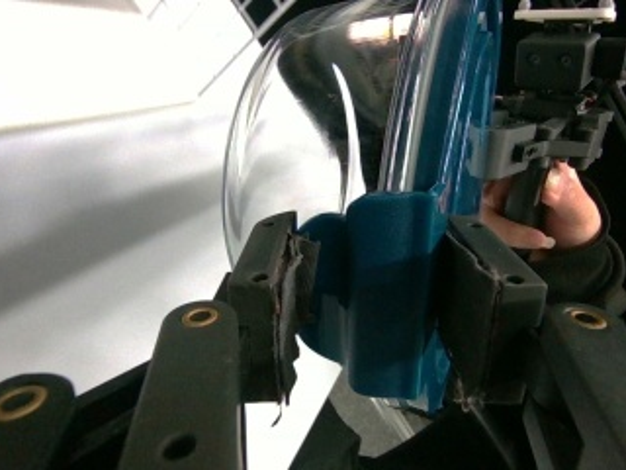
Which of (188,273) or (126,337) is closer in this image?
(126,337)

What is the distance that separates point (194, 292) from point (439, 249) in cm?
21.7

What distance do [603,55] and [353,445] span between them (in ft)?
1.162

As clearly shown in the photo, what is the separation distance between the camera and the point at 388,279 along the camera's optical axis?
9.4 centimetres

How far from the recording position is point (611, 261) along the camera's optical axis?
323 mm

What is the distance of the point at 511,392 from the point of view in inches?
2.90

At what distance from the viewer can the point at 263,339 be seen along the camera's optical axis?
7.8 cm

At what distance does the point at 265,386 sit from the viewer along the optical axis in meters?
0.080

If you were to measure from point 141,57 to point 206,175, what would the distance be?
9.8 centimetres

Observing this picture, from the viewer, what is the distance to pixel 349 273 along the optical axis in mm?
100

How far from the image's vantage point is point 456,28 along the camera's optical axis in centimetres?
9.7

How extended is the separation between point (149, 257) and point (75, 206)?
5.0 centimetres

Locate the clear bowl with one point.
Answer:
[292,147]

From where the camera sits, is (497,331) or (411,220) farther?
(411,220)

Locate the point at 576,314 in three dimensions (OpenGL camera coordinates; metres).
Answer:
(0.042, -0.013, -0.065)

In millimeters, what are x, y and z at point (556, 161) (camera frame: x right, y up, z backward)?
(147, 44, -250)

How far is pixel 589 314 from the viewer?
0.214 feet

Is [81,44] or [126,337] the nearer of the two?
[126,337]
